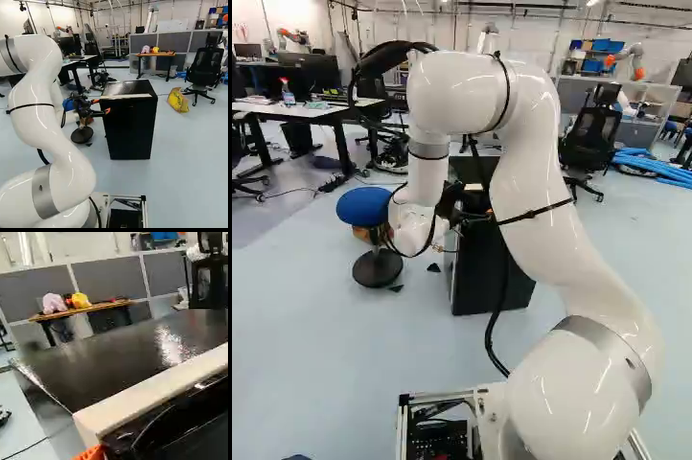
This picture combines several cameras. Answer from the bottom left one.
From the camera's viewpoint, the closer of the point at (86, 357) and the pale strip seen at (186, 375) is the pale strip seen at (186, 375).
From where the picture was taken, the point at (163, 262) is about 3.350 m away.
As for the point at (226, 375) and the point at (102, 373), the farther away is the point at (102, 373).
The distance between the camera and the point at (112, 384) comes out to 0.259 m.
Relative to the camera, the point at (97, 325) sits at a depth of 3.289 m.
The depth of the point at (62, 245) is 7.078 m.
The pale strip seen at (186, 375) and the point at (112, 384) are 0.078 m apart.
